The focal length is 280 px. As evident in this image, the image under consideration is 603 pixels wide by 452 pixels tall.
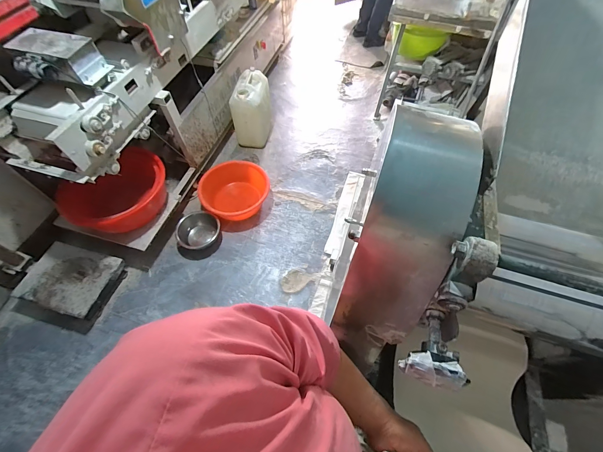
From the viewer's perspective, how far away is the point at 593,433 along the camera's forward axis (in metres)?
0.647

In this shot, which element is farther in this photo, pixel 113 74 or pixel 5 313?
pixel 5 313

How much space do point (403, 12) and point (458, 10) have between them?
1.123ft

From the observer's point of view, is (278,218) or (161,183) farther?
(278,218)

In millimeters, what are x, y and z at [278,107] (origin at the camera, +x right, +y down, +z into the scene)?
(-180, -932, 2167)

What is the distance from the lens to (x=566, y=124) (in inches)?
16.95

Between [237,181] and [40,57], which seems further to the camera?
[237,181]

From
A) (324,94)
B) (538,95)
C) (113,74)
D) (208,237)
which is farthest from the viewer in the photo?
(324,94)

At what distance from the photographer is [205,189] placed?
1594 mm

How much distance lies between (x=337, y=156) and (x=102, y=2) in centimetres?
134.7

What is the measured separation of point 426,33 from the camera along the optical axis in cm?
169.5

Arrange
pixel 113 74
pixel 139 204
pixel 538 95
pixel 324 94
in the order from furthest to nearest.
pixel 324 94
pixel 139 204
pixel 113 74
pixel 538 95

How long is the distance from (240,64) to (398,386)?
78.90 inches

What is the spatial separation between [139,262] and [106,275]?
16.0cm

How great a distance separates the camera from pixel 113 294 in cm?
142.6

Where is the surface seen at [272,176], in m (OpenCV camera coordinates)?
(-0.186, -0.326, 1.801)

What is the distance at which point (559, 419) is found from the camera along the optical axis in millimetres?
704

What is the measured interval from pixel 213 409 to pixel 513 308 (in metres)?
1.192

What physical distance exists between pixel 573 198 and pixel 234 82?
1.845 m

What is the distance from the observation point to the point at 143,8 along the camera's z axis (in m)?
1.075

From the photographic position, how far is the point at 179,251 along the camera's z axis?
4.949 feet

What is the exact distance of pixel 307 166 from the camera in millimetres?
1860

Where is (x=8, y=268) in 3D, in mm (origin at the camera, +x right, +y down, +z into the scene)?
(-1458, 214, 1377)
